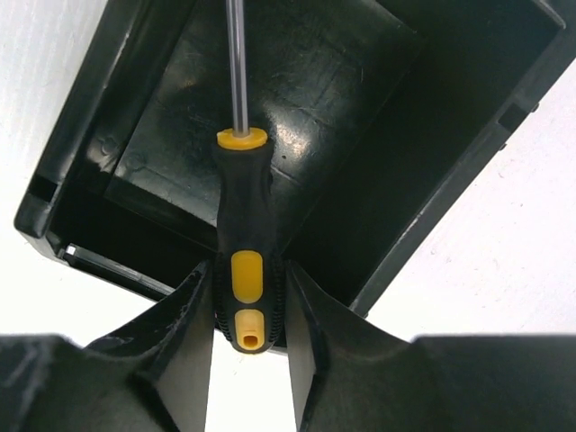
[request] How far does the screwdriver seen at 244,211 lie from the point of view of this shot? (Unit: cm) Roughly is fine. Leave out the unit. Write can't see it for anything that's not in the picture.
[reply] 13
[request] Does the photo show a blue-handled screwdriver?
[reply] No.
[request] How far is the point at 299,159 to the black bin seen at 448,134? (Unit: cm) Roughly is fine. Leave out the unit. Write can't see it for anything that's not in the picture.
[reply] 8
